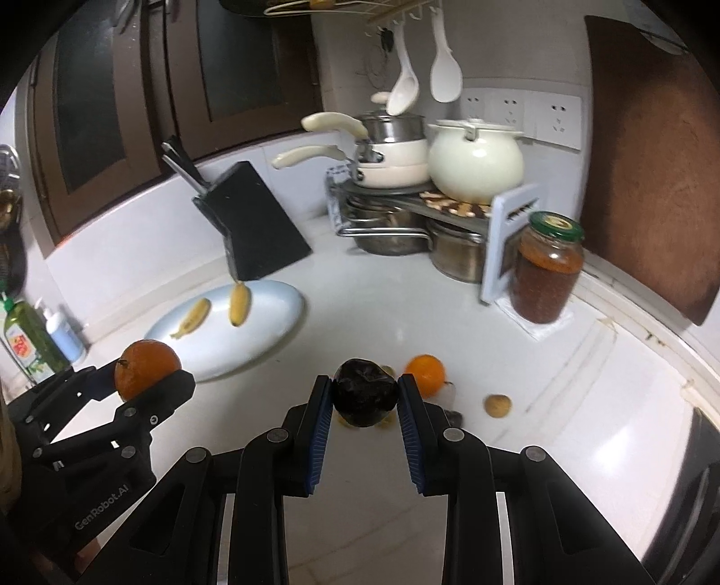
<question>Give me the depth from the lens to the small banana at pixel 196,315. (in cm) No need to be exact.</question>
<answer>42 cm</answer>
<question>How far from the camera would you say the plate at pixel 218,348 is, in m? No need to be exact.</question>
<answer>0.38 m</answer>
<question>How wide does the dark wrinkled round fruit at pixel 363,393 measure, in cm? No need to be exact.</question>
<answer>3 cm</answer>
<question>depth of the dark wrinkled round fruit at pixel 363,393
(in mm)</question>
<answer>111 mm</answer>
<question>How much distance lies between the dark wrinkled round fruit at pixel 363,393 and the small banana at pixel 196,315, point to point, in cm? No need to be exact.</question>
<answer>43 cm</answer>
